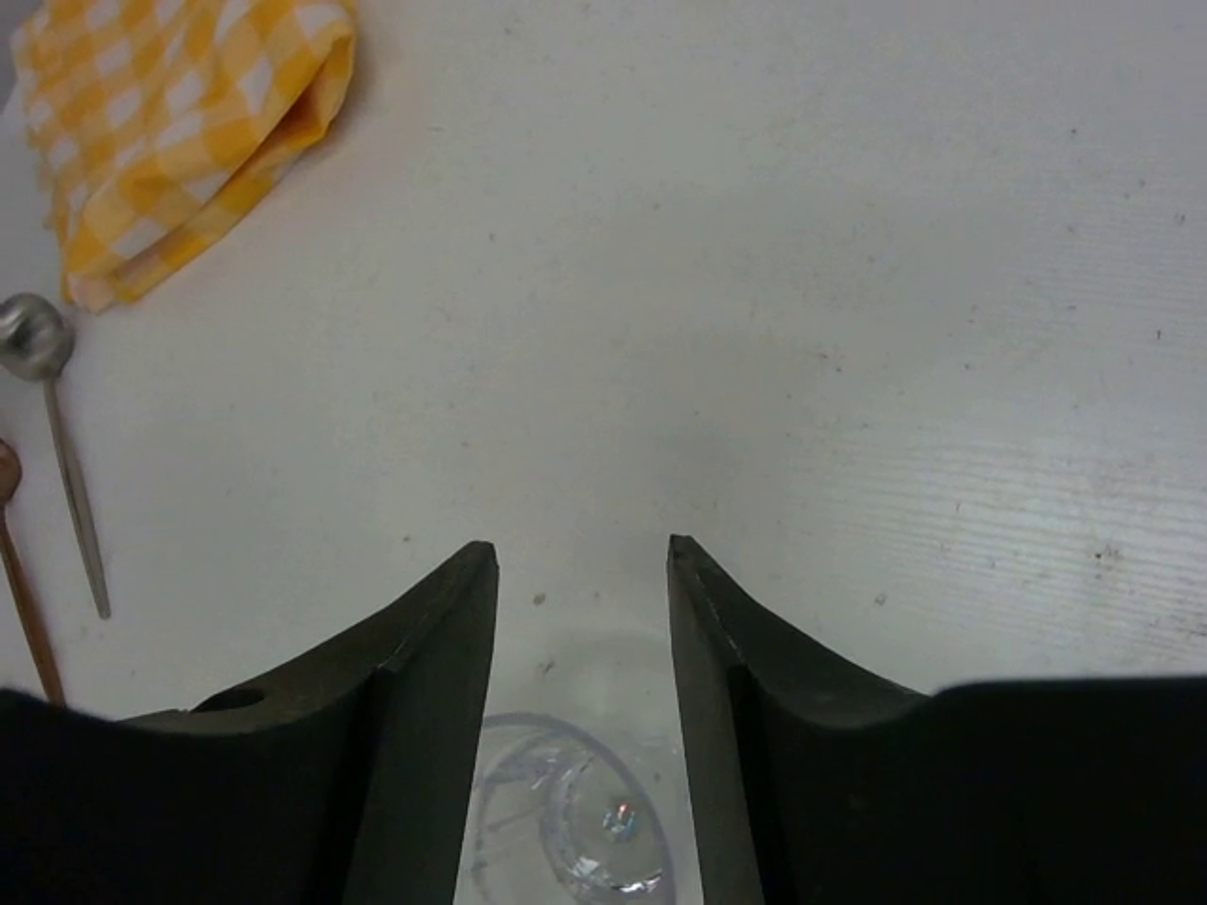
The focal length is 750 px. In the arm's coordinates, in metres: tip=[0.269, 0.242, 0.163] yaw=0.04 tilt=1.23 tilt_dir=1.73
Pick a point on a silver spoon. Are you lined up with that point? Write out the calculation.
Silver spoon: at (34, 334)
Spot straight below the gripper: (724, 628)
Gap right in the image ≈ -0.382 m
Gap up in the image ≈ 0.181 m
Image right, in the arm's axes = (cos(yaw), sin(yaw)) = (cos(0.04), sin(0.04)) = (0.999, 0.040)
Image up, in the arm's axes = (-sin(yaw), cos(yaw)) = (-0.040, 0.999)
Move = gap right × image right + gap up × image up = -0.382 × (0.999, 0.040) + 0.181 × (-0.040, 0.999) = (-0.389, 0.166) m
Goal = tip + move = (0.269, 0.242) + (-0.389, 0.166) = (-0.120, 0.408) m
Length of the move = √((-0.389)² + 0.166²) = 0.423 m
Lined up (within 0.02 m)? 0.423 ≥ 0.02, so no
